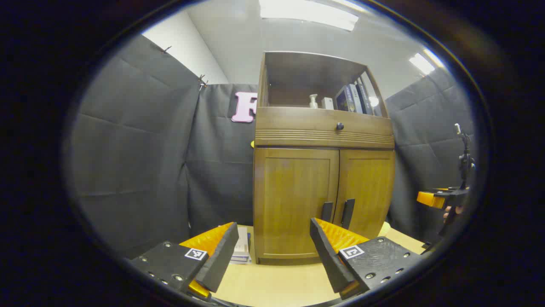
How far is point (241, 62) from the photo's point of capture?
5.730 feet

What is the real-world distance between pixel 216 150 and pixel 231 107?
0.455 meters

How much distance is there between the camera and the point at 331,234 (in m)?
0.101

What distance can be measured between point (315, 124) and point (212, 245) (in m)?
0.507

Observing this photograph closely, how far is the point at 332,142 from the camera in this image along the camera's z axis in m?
0.469

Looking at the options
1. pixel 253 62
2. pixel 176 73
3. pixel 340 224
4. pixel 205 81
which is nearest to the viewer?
pixel 340 224

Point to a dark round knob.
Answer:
(339, 125)

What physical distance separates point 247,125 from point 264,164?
715mm

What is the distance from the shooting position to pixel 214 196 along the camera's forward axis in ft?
3.082

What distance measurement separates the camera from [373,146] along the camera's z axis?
45.3cm

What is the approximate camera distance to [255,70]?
1969mm

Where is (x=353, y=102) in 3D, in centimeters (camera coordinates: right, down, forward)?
(41.4, -30.0, 54.5)

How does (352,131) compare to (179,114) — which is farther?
(179,114)

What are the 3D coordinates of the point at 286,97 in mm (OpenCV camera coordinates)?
(104, -450, 847)

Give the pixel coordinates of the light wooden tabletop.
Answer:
[272, 286]

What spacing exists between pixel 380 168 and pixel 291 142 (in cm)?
39.9

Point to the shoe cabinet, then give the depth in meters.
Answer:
(323, 187), 0.460 meters

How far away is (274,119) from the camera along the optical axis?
0.486 m

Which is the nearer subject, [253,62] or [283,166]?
[283,166]

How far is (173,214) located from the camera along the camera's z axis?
67.8 cm

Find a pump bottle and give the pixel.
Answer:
(313, 101)
